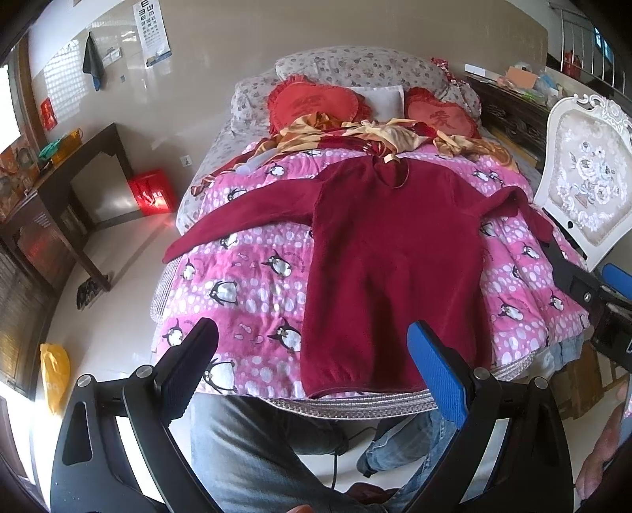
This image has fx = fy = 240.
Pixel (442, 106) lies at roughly 0.909 m from the camera.
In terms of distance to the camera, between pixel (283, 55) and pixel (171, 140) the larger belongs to pixel (171, 140).
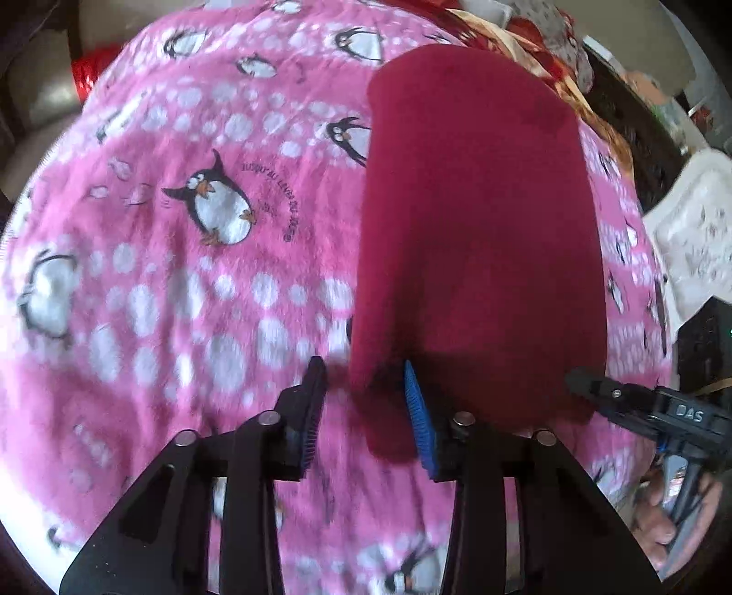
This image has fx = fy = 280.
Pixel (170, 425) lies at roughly 0.088 m from the camera.
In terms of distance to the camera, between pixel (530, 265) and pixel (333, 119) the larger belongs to pixel (333, 119).
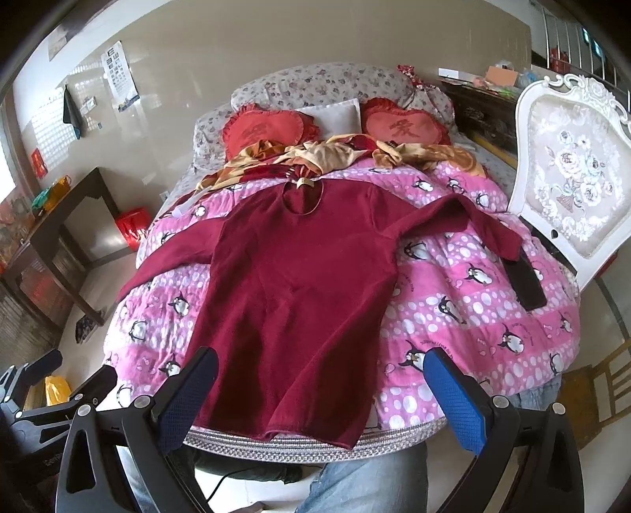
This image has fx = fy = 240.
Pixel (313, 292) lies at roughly 0.396 m from the camera.
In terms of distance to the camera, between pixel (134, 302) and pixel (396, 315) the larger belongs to pixel (134, 302).
